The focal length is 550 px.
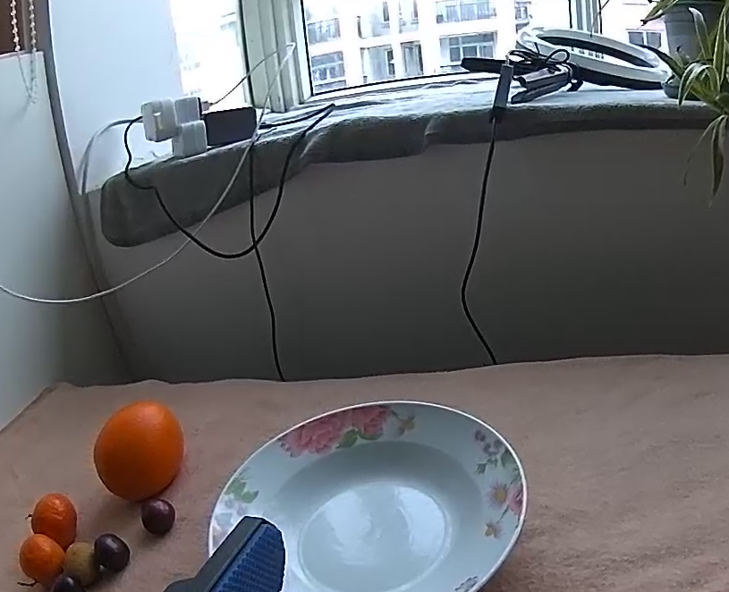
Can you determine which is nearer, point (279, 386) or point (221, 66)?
point (279, 386)

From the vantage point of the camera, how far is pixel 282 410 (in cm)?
43.7

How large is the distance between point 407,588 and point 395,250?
0.360 metres

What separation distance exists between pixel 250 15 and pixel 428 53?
44.4 centimetres

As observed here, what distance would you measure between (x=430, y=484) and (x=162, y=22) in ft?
2.775

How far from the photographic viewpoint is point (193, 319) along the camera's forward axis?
654 mm

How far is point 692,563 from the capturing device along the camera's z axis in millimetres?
215

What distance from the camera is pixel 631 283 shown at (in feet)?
1.662

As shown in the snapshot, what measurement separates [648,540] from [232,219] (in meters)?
0.503

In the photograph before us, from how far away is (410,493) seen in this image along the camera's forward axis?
31.4cm

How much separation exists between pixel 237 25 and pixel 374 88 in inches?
14.79

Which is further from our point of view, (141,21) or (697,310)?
(141,21)

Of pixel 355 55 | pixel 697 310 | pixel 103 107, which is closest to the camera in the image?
pixel 697 310

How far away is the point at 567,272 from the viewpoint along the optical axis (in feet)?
1.699

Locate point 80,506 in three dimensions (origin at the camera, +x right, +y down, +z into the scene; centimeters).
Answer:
(-23.8, 15.2, 37.6)

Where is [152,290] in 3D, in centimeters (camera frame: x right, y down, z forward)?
(-27.0, -1.4, 66.0)

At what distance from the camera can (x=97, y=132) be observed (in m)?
0.672

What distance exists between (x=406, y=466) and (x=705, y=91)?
1.214 ft

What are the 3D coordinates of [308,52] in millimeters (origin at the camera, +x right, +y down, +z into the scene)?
(-170, -611, 1295)

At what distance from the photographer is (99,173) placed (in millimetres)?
666

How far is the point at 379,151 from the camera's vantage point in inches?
20.70

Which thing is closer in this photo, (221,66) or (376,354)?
(376,354)

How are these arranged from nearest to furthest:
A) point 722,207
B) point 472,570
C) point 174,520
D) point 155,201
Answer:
point 472,570 → point 174,520 → point 722,207 → point 155,201
